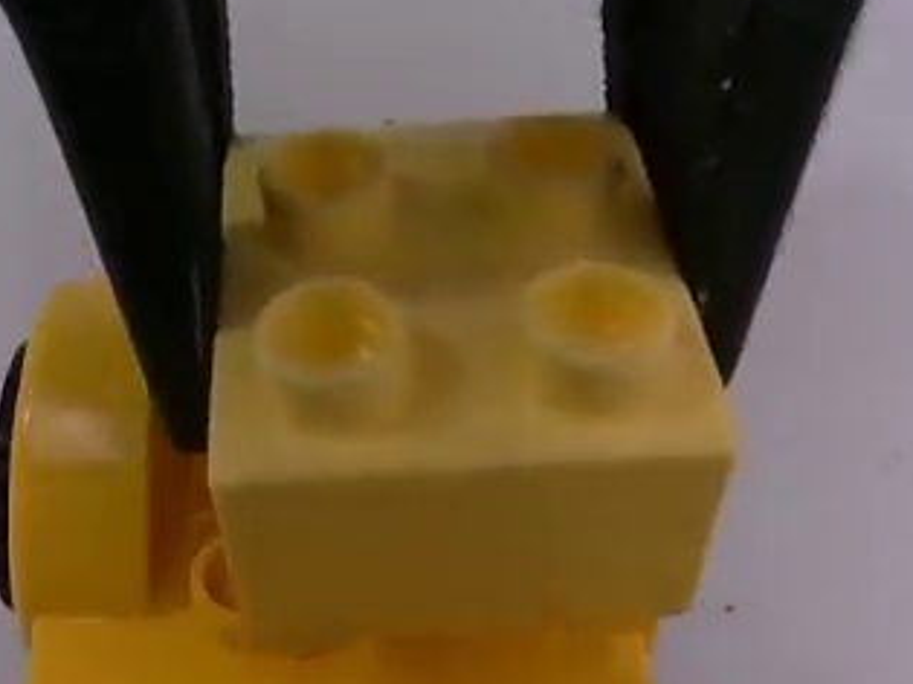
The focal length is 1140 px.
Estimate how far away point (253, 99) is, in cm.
16.2
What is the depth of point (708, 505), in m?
0.078
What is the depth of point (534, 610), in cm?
8.8
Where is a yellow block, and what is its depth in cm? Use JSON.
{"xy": [470, 424], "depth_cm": 7.5}
